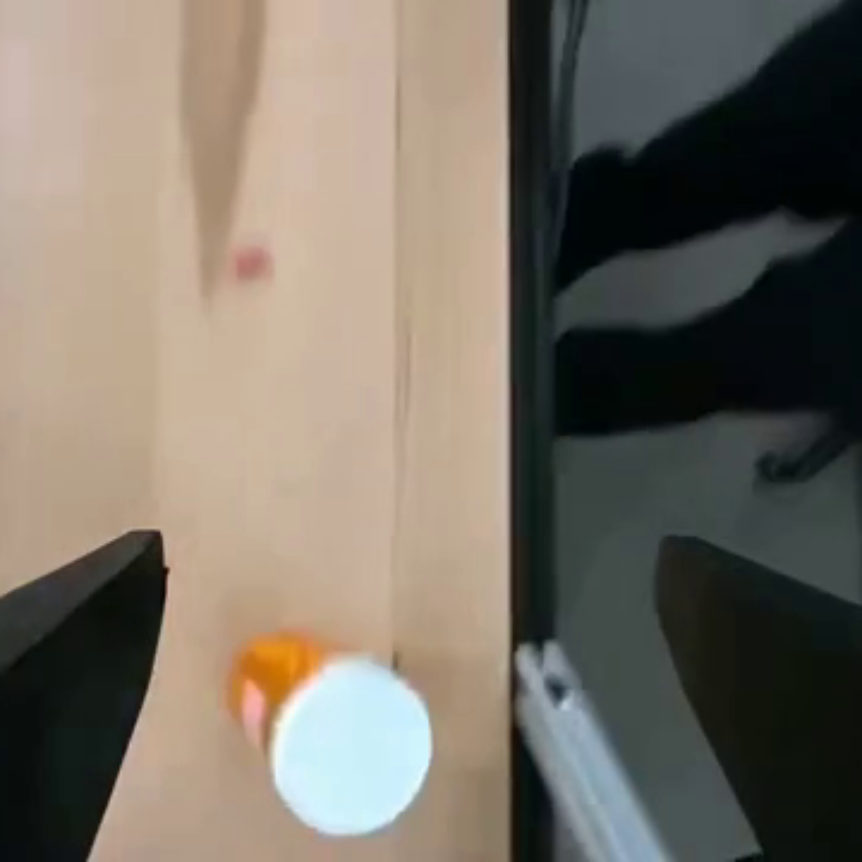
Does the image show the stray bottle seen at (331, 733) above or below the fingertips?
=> In the image, the stray bottle seen at (331, 733) is below the fingertips.
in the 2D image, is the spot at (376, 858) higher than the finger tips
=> No.
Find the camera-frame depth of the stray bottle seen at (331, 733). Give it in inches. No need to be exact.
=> 9 inches.
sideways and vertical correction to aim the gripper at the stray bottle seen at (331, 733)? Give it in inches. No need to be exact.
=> Left: 1 inch, down: 4 inches.
